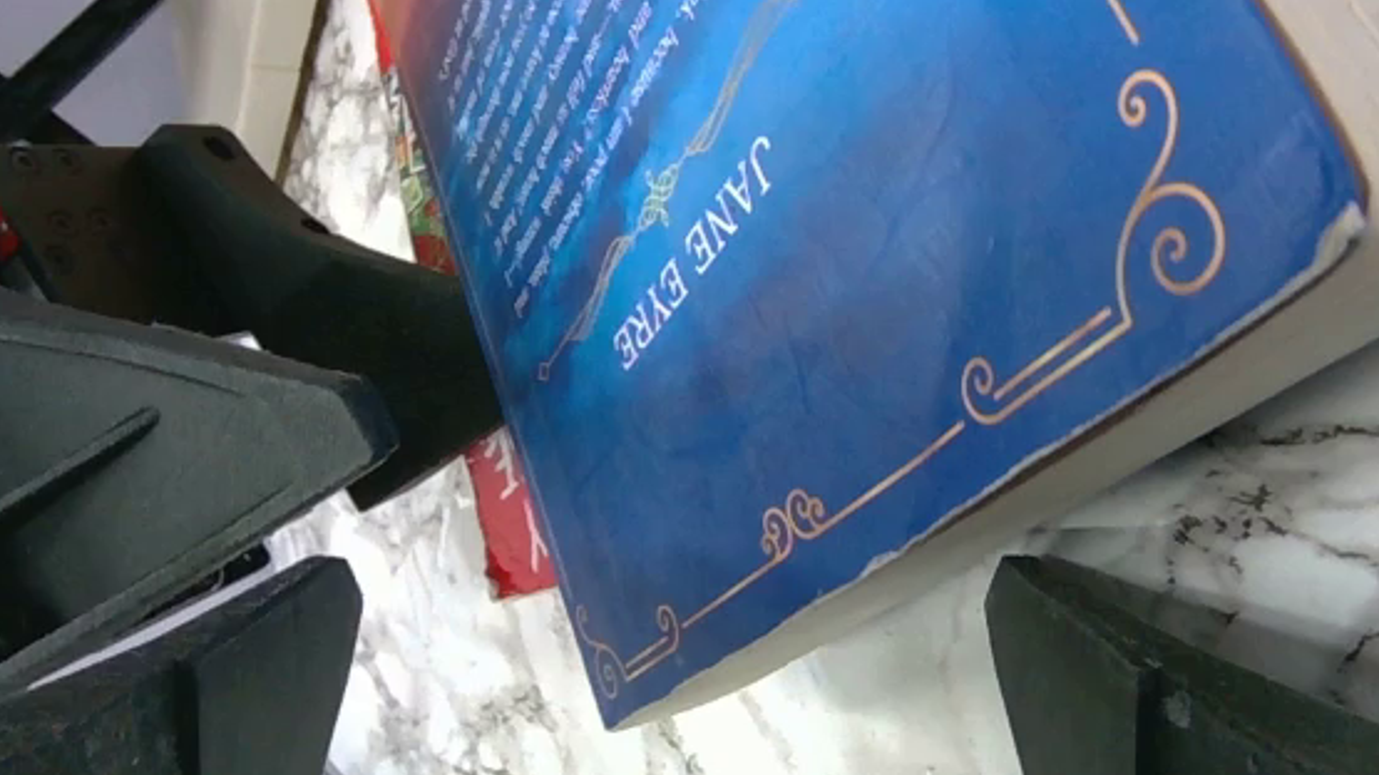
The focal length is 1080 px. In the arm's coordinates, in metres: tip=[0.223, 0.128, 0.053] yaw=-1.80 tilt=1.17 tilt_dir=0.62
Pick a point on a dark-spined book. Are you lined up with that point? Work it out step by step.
Dark-spined book: at (975, 142)
Going straight down, the gripper lands at: (675, 573)
Offset right in the image ≈ 0.053 m
Offset up in the image ≈ 0.055 m
Image right, in the arm's axes = (cos(yaw), sin(yaw)) = (cos(-1.80), sin(-1.80)) = (-0.227, -0.974)
Image up, in the arm's axes = (-sin(yaw), cos(yaw)) = (0.974, -0.227)
Move = offset right × image right + offset up × image up = 0.053 × (-0.227, -0.974) + 0.055 × (0.974, -0.227) = (0.042, -0.064) m
Target = tip + move = (0.223, 0.128) + (0.042, -0.064) = (0.265, 0.064) m
Distance to move = √(0.042² + (-0.064)²) = 0.077 m
Lined up (within 0.02 m)? 0.077 ≥ 0.02, so no
